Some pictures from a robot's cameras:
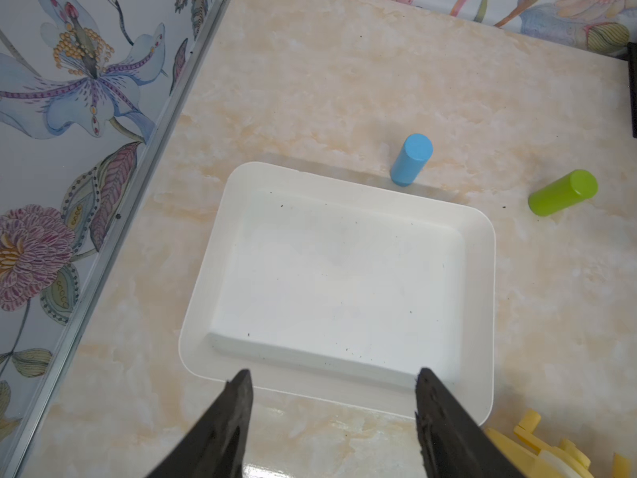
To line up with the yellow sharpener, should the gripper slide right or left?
right
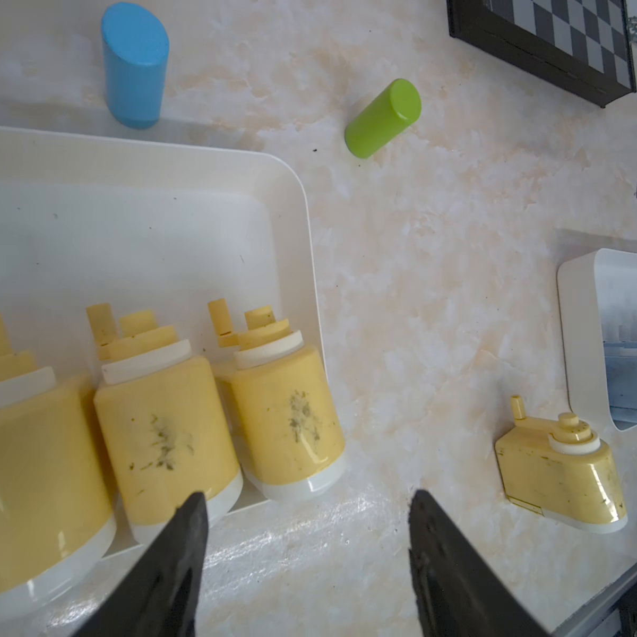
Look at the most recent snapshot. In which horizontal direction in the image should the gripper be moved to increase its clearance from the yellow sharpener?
left
